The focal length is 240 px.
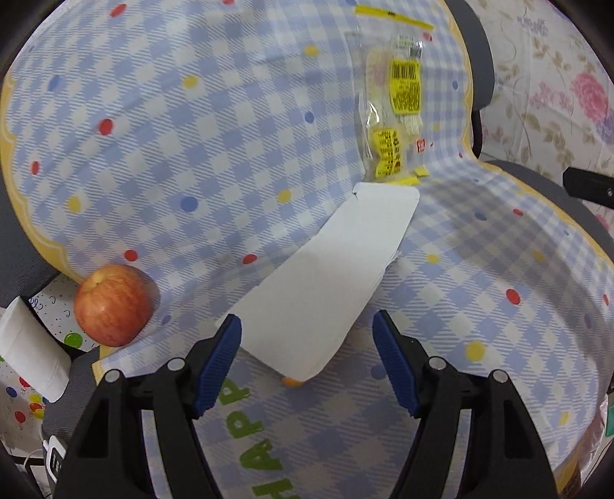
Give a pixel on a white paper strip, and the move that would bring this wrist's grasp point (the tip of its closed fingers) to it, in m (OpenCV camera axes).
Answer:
(326, 276), offset (0.015, -0.022, 0.040)

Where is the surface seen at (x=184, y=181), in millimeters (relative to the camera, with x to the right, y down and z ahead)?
(-96, -61, 162)

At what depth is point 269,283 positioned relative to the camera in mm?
177

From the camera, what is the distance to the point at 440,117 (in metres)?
0.25

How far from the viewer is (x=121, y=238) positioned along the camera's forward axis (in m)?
0.16

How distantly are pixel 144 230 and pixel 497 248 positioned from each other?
317mm

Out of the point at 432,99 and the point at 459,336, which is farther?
the point at 432,99

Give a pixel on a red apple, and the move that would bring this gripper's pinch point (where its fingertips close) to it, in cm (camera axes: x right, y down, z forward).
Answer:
(113, 305), offset (-15.6, 0.3, 1.1)

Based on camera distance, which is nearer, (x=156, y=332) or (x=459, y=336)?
(x=459, y=336)

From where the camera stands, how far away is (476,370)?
0.10 meters

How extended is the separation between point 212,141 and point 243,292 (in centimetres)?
12.1

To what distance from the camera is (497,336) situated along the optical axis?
4.24 inches

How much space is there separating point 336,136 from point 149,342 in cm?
25.8

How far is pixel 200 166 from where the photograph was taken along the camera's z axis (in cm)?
16.2

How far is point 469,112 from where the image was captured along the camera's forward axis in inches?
10.11

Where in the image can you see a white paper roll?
(27,353)

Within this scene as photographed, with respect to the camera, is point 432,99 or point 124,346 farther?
point 432,99

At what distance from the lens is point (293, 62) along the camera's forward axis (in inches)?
5.93

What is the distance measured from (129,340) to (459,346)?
0.824 feet

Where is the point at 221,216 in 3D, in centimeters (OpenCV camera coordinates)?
(-7.5, -3.8, 19.8)
